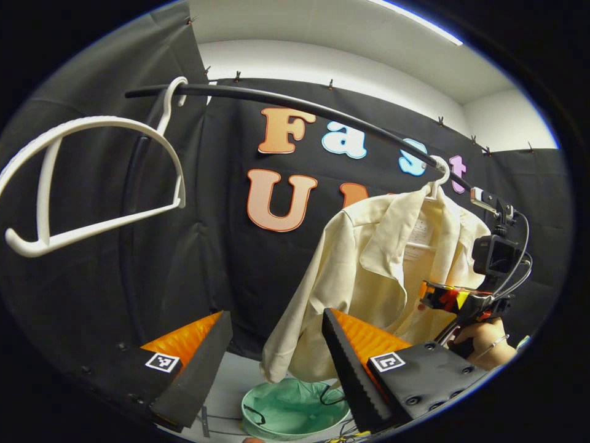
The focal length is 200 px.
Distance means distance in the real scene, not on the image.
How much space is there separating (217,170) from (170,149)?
77.3 cm

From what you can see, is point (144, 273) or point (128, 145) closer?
point (128, 145)

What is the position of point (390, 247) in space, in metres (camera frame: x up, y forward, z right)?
(-0.047, 0.293, 0.157)

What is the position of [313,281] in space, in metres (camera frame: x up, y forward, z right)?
(-0.131, 0.365, 0.038)

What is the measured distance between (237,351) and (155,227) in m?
1.11

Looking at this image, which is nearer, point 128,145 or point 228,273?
point 128,145

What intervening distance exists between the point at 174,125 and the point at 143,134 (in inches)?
27.28

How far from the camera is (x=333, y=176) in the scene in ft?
2.83

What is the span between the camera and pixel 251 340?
1.06 m

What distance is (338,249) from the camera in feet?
1.11

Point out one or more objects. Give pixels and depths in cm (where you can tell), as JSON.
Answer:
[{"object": "black rail", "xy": [278, 98], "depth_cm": 19.1}, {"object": "empty white hanger", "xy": [68, 184]}, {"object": "green laundry hamper", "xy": [294, 413]}]

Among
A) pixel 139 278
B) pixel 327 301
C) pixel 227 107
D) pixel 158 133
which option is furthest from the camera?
pixel 227 107

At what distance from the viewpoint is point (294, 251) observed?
94.8 centimetres

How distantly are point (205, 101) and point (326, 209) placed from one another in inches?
36.21

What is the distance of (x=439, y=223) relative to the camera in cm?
27.2

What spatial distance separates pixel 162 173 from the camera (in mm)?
606

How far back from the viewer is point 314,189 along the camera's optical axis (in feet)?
2.85

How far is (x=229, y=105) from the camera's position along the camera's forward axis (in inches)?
34.21
